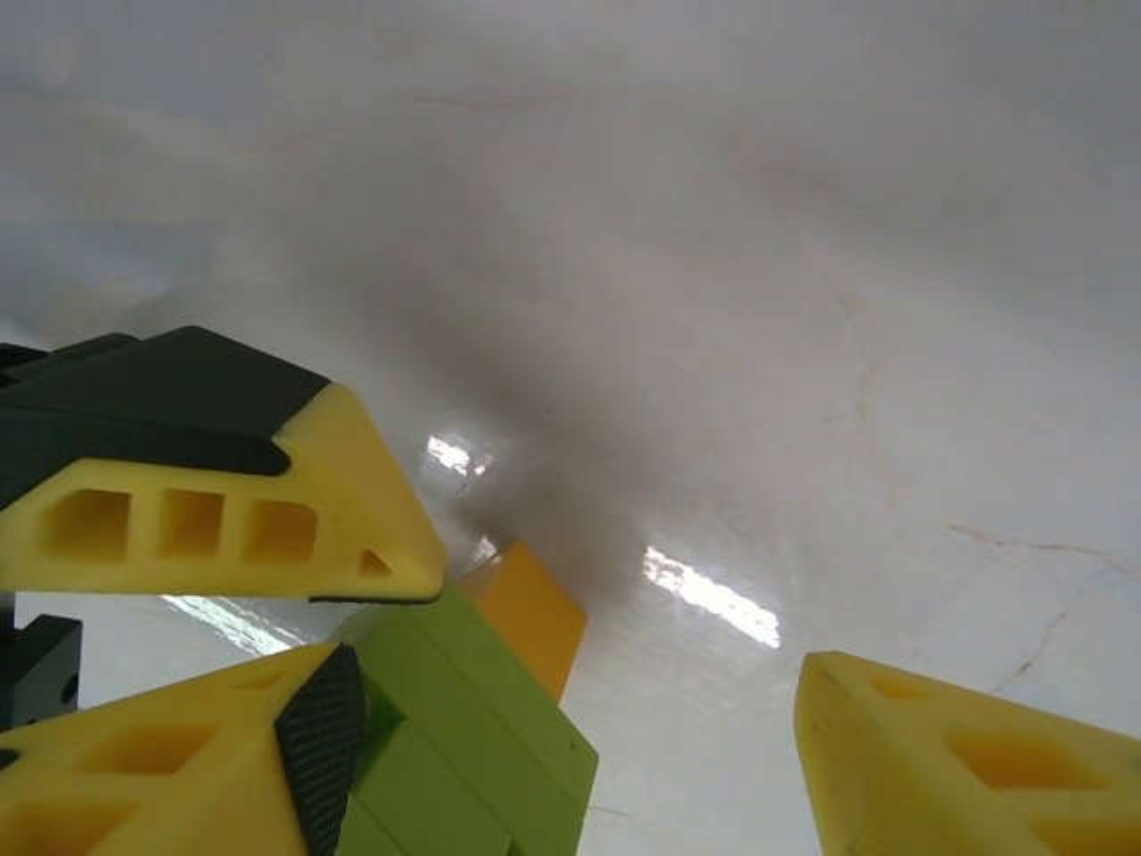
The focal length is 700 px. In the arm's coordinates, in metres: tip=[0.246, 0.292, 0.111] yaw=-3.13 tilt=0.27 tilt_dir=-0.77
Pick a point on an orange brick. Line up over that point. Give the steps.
Orange brick: pixel (528, 619)
Going straight down, the gripper lands at: (646, 457)
Offset right in the picture ≈ -0.027 m
Offset up in the picture ≈ -0.040 m
Picture right, in the arm's axes = (cos(yaw), sin(yaw)) = (cos(-3.13), sin(-3.13)) = (-1.000, -0.012)
Picture up, in the arm's axes = (-sin(yaw), cos(yaw)) = (0.012, -1.000)
Move = offset right * picture right + offset up * picture up = -0.027 * (-1.000, -0.012) + (-0.040) * (0.012, -1.000) = (0.027, 0.040) m
Goal = tip + move = (0.246, 0.292) + (0.027, 0.040) = (0.273, 0.332) m
Distance to move = sqrt(0.027^2 + 0.040^2) = 0.048 m
Lined up already (within 0.02 m)? 0.048 >= 0.02, so no
